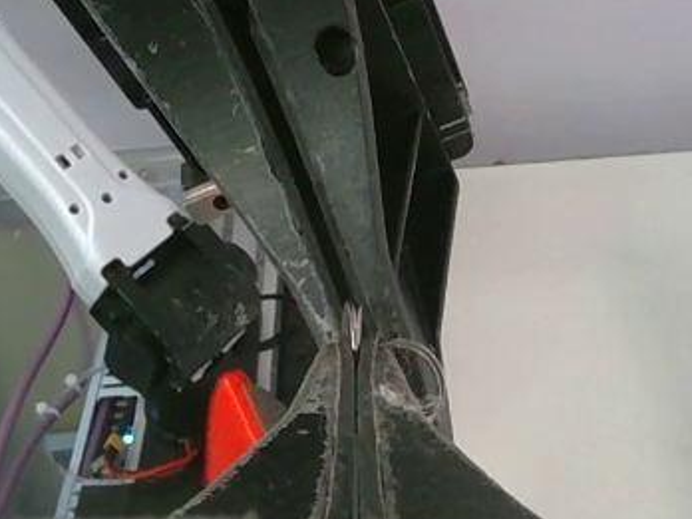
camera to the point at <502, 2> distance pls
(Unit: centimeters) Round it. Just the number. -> 71
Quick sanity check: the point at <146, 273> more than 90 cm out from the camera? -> No.
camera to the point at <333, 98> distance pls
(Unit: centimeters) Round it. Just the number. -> 16
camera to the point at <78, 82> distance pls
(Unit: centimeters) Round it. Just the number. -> 75
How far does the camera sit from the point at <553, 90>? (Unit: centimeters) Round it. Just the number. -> 77
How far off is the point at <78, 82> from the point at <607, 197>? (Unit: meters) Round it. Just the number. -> 0.46
